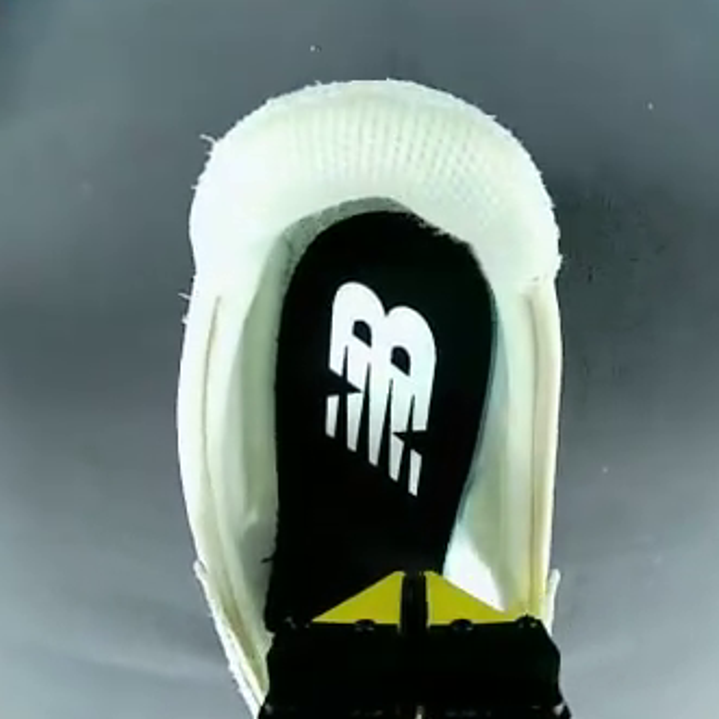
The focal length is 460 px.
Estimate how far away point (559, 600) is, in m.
0.21
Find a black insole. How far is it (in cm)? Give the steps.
Pixel: (383, 355)
Opposite edges: (276, 418), (480, 427)
Apparent size = √((480 - 276)² + (427 - 418)²) = 204 px
Real size ≈ 5.8 cm
Depth = focal length × real size / apparent size = 460 × 5.8 / 204 = 13.1 cm
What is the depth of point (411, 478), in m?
0.13
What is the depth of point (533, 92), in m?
0.13
